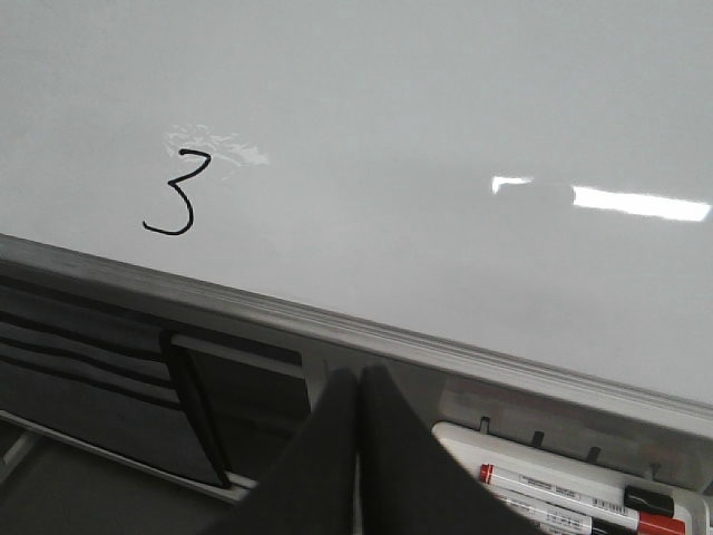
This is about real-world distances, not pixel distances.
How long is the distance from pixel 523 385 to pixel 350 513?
26.6 centimetres

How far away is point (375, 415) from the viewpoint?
0.091 meters

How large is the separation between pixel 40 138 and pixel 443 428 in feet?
1.221

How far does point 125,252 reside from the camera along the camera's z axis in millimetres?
389

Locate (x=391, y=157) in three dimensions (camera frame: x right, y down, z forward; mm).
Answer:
(18, -57, 320)

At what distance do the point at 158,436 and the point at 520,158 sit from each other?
1.712 ft

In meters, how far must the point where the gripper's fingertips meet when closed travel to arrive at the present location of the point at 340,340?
0.227

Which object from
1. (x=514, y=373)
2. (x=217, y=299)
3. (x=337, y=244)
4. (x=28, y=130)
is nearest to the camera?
(x=514, y=373)

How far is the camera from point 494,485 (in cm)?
41.0

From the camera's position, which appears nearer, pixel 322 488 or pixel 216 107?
pixel 322 488

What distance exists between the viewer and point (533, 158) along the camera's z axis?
29.5cm

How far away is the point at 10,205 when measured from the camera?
0.415m

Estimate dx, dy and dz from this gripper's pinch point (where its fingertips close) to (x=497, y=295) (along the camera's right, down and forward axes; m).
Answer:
(0.077, -0.009, 0.195)

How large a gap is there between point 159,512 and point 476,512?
120.3 centimetres

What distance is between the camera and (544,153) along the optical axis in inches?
11.53

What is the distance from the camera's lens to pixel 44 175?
1.318 feet

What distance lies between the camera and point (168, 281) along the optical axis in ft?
1.244

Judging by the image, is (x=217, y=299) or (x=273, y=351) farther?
(x=273, y=351)

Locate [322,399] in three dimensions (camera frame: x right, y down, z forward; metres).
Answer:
(-0.007, 0.025, 0.097)

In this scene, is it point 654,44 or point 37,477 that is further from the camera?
point 37,477

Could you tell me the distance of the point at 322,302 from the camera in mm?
347

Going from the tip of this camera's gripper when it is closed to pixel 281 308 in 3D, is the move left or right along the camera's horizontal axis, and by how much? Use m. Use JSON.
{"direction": "left", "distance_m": 0.053}

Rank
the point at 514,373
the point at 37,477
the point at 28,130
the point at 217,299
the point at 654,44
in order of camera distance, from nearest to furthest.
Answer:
the point at 654,44 → the point at 514,373 → the point at 217,299 → the point at 28,130 → the point at 37,477

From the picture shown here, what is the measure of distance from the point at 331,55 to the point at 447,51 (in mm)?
69

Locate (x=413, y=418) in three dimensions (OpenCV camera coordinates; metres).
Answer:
(0.009, 0.027, 0.090)

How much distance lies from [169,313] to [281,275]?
0.426ft

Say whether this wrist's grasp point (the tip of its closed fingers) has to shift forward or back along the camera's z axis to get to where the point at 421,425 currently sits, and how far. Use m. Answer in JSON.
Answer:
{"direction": "back", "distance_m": 0.029}
